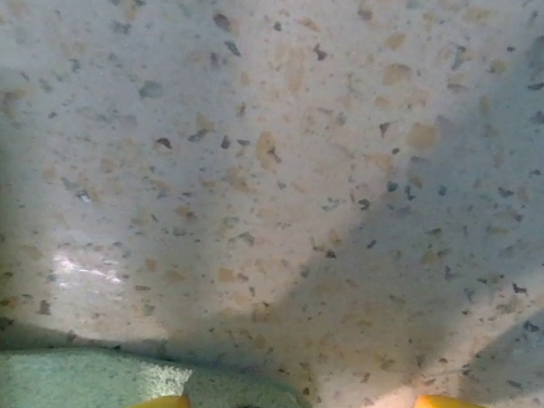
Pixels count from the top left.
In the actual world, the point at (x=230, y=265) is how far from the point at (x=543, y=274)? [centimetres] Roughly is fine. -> roughly 5 cm
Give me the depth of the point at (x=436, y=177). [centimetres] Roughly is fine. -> Around 8 cm.
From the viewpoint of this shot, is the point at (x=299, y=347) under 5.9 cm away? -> No
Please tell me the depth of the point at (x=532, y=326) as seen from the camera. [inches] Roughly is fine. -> Roughly 3 in from the viewpoint.
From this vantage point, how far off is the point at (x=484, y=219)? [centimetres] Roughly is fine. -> 8 cm.
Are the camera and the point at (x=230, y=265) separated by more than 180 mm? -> No
